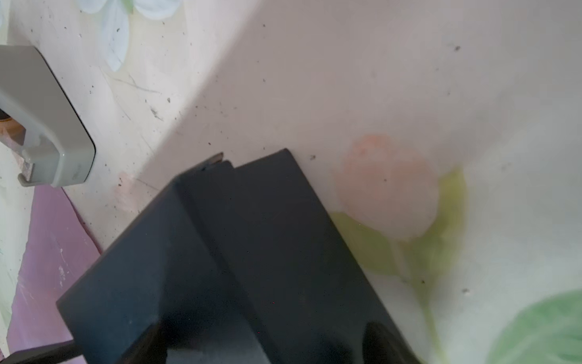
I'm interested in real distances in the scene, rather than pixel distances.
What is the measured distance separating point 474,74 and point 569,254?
67 millimetres

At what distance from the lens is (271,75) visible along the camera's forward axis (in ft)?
0.43

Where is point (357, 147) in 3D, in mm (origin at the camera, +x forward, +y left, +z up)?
(123, -29, 14)

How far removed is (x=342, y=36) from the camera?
0.12 metres

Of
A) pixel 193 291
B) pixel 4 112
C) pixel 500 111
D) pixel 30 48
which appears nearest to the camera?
pixel 193 291

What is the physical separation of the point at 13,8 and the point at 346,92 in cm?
31.2

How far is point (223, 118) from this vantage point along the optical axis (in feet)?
0.49

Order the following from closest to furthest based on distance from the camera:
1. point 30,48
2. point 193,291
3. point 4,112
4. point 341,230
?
1. point 193,291
2. point 341,230
3. point 4,112
4. point 30,48

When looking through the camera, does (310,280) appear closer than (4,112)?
Yes

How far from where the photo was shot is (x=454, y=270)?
11.8 cm

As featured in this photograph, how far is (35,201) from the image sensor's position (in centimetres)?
29.6

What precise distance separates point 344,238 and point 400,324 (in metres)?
0.05

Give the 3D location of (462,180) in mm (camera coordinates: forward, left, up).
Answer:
(110, -65, 0)

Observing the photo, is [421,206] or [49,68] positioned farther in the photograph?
[49,68]

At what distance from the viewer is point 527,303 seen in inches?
4.34

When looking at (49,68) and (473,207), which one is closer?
(473,207)

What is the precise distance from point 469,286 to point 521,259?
0.81 inches

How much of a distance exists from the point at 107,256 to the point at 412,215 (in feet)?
0.41

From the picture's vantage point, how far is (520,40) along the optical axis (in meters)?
0.09

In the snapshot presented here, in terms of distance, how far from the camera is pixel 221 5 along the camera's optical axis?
0.442 feet

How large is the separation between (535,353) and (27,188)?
465 mm

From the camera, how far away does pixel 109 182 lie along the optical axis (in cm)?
21.4

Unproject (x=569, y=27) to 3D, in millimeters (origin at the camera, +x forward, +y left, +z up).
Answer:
(89, -83, 43)
